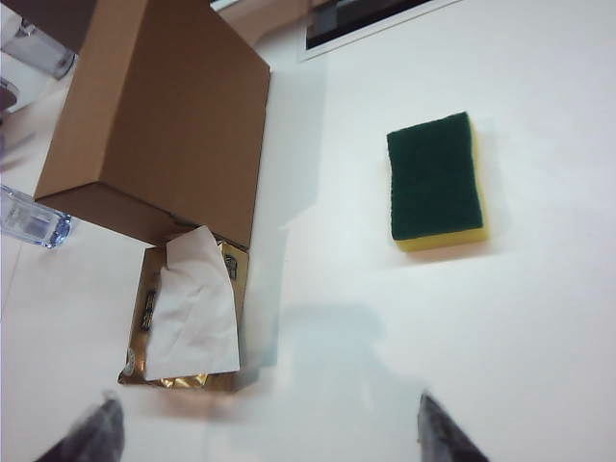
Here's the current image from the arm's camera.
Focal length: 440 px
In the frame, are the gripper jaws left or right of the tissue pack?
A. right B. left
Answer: A. right
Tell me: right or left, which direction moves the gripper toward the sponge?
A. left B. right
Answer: B. right
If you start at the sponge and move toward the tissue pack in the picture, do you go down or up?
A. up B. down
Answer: B. down
